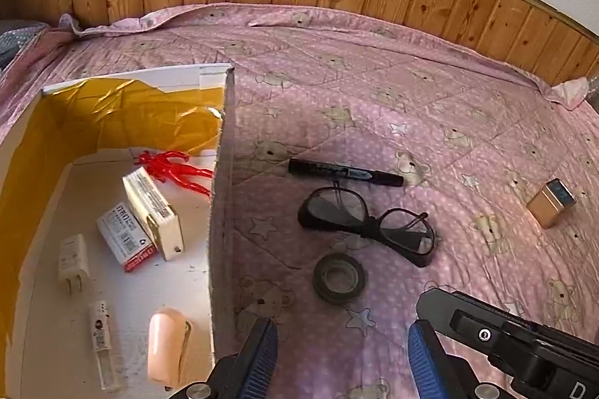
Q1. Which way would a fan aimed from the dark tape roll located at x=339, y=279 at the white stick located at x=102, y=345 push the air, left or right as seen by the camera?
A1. Left.

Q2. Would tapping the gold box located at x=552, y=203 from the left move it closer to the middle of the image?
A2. No.

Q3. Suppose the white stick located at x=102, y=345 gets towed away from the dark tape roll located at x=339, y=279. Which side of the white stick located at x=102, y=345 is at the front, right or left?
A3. Left.

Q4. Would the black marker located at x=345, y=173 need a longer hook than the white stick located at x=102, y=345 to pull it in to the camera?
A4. Yes.

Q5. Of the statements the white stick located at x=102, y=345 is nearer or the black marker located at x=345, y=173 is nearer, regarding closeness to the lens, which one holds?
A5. The white stick is nearer.

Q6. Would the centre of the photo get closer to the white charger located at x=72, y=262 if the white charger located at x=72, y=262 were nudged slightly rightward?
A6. Yes.

